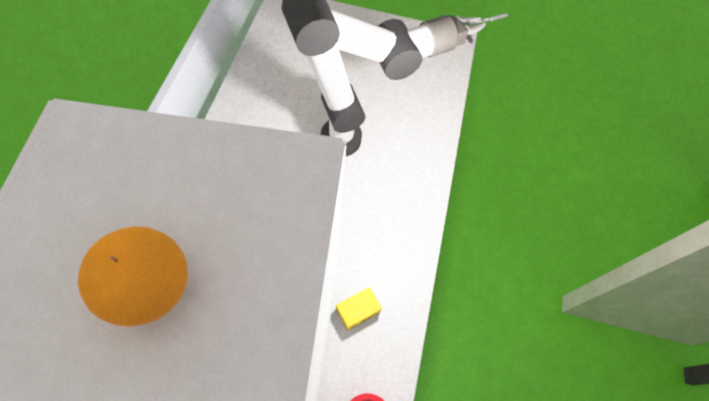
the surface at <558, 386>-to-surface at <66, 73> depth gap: 54 cm
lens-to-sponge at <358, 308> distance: 95 cm
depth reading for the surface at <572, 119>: 241 cm
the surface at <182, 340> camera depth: 39 cm
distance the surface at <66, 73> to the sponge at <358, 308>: 223 cm
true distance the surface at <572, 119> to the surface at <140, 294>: 251 cm
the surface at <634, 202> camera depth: 220 cm
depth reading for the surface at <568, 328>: 191 cm
